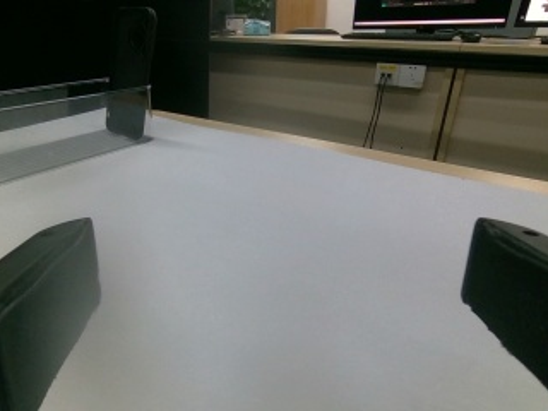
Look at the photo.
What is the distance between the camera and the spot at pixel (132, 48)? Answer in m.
0.463 m.
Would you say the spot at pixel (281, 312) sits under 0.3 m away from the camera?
Yes.
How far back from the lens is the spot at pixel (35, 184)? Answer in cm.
36.5 cm.
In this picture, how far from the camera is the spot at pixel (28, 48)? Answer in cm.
91.9 cm.
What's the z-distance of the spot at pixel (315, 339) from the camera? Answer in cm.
20.0 cm.
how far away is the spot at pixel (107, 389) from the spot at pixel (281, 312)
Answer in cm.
9.9 cm.
